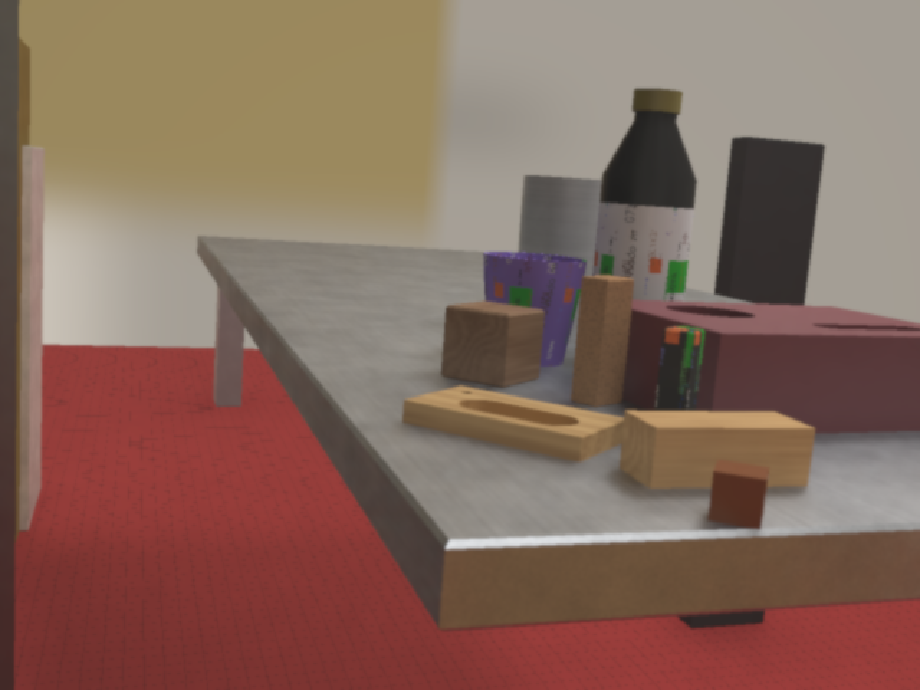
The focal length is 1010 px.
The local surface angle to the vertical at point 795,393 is 0°.
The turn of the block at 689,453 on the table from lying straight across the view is 16°.
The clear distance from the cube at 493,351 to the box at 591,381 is 4 cm.
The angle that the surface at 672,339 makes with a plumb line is 0°.
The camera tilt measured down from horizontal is 9°.
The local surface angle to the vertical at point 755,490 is 0°.
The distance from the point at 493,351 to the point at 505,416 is 9 cm.
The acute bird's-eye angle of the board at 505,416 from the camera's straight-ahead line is 59°.
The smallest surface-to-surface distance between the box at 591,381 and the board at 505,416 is 6 cm.
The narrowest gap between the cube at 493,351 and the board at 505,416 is 6 cm.
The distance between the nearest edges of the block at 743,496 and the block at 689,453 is 2 cm.
